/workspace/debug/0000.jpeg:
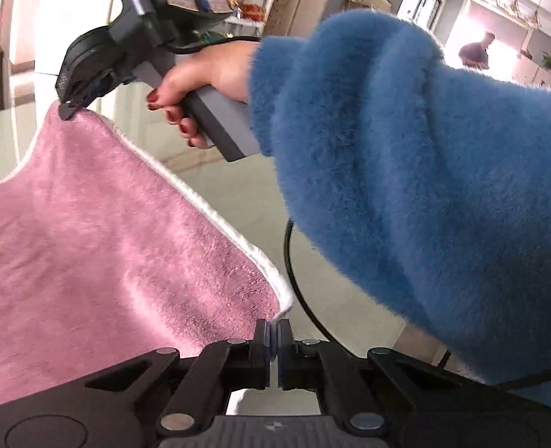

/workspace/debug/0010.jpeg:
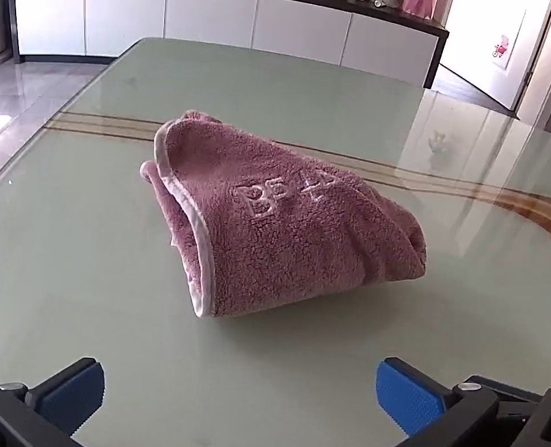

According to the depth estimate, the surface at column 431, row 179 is 472 mm from the camera.
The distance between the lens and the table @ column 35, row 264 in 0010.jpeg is 283 mm.
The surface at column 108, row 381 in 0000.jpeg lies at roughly 69 mm from the camera.
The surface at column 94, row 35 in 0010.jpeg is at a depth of 1673 mm.
